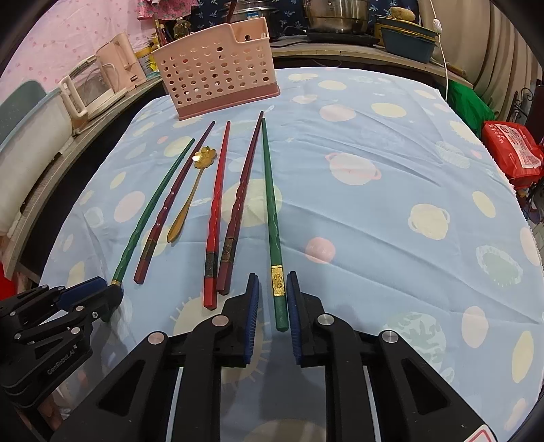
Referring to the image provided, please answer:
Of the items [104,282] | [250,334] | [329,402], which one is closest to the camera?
[329,402]

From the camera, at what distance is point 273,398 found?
0.089 metres

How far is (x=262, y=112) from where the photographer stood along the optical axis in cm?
25.9

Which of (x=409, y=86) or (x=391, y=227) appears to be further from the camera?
(x=409, y=86)

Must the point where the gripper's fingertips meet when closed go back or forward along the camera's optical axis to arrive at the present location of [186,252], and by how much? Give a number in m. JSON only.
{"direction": "forward", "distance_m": 0.024}

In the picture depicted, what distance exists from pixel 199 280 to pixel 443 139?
1.016 feet

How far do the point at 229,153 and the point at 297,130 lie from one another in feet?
0.267

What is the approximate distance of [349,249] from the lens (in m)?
0.133

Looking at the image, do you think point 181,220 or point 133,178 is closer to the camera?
point 181,220

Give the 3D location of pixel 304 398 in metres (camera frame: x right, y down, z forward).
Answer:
(0.017, 0.093, 0.087)

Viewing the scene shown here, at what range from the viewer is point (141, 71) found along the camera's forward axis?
497mm

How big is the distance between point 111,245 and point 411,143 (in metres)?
0.343

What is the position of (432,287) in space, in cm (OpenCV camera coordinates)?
(10.4, 3.9, 10.6)

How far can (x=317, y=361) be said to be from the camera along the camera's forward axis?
0.198ft

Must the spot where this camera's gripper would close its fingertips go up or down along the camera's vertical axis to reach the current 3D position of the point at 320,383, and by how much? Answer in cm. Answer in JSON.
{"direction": "down", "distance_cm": 4.8}

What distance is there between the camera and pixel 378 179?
162mm

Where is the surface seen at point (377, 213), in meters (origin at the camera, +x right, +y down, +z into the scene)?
(0.078, -0.012, 0.145)

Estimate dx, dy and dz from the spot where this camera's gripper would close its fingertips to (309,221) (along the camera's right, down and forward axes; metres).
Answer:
(0.025, -0.042, 0.022)

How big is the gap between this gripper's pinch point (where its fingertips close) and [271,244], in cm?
2.9

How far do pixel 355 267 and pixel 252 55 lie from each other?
12.52 inches

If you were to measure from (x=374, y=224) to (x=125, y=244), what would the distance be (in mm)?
222

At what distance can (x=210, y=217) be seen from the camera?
0.166m

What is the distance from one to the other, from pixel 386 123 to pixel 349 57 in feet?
1.673

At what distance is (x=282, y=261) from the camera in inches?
5.36

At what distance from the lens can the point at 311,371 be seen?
95 mm

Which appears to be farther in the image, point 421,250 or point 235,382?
point 421,250

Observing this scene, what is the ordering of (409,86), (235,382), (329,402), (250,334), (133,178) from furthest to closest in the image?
1. (409,86)
2. (133,178)
3. (235,382)
4. (250,334)
5. (329,402)
